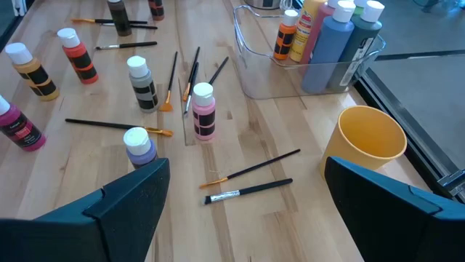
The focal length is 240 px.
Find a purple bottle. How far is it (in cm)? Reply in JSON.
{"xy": [141, 150], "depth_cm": 26.8}
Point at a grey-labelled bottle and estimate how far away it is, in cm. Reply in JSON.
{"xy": [139, 71], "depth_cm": 35.2}
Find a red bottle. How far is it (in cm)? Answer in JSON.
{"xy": [75, 49], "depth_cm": 39.9}
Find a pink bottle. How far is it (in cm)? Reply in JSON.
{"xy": [204, 99], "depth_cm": 31.7}
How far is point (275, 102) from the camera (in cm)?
45.4
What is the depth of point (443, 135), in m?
1.559
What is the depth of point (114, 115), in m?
0.410
